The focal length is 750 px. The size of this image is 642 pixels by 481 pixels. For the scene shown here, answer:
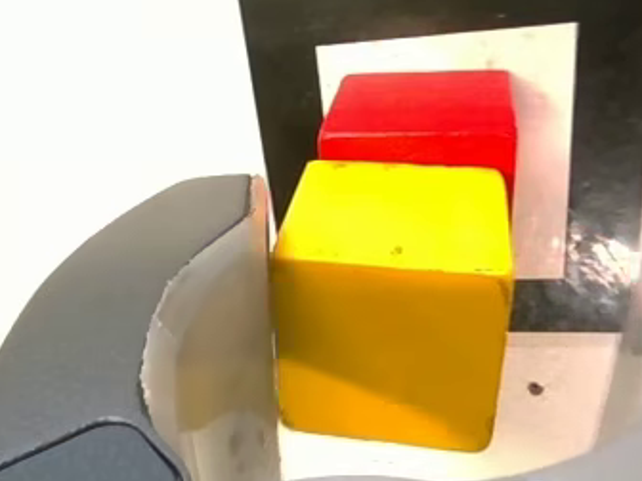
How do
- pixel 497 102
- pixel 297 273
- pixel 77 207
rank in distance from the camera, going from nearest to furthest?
pixel 297 273
pixel 497 102
pixel 77 207

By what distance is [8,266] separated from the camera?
0.240m

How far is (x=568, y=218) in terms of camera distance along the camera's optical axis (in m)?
0.202

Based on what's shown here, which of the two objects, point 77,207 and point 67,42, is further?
point 77,207

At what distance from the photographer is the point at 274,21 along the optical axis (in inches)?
7.37

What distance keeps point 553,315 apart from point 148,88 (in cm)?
13.0

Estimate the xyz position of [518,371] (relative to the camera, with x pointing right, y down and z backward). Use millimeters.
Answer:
(59, 39, -229)

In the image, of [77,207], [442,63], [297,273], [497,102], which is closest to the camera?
[297,273]

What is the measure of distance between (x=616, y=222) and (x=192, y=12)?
122 mm

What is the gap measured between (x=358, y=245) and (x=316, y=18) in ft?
0.269

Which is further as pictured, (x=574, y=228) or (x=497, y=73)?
(x=574, y=228)

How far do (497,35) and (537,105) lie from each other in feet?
0.067

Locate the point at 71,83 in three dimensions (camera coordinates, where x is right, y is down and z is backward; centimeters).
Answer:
(-7.0, -4.4, -20.4)

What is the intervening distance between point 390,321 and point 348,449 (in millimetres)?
144

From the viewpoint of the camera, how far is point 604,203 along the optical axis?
0.198 meters

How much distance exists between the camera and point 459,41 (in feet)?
0.601

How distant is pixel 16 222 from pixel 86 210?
0.026m

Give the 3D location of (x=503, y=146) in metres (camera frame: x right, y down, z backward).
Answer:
(0.036, -0.019, -0.151)

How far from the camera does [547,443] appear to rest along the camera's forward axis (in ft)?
0.793

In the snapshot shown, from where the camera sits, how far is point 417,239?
0.126 metres

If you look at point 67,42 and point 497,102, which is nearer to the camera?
point 497,102

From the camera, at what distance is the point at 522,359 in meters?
0.227

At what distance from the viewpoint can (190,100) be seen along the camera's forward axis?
0.201 m
